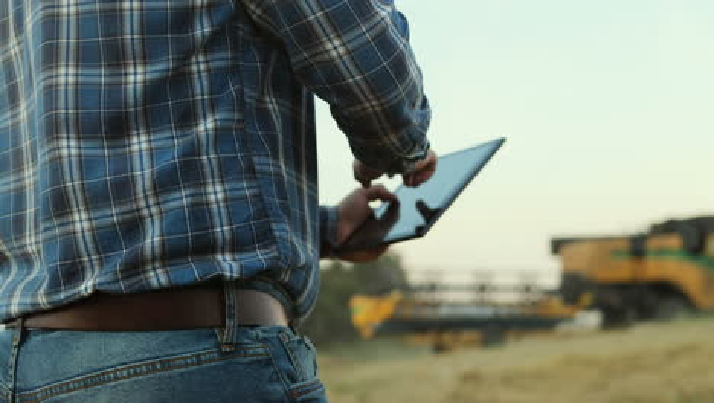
Input: checking depth order, the brown leather belt at (x=159, y=310) or the tablet at (x=421, y=200) nearer the camera?
Output: brown leather belt
Input: Which is the longer object end to end, the tablet at (x=421, y=200) or the belt loop at (x=229, y=316)?
Output: tablet
Input: Would you mind estimating how wide the belt loop at (x=229, y=316) is (m)?
Output: 0.01
Input: Measure the width of the brown leather belt at (x=159, y=310) from the image. (in m)
Output: 0.03
Input: What's the as-the-crow-flies distance from the tablet at (x=421, y=200) to the belt loop at (x=229, y=316) (m)?
Output: 0.35
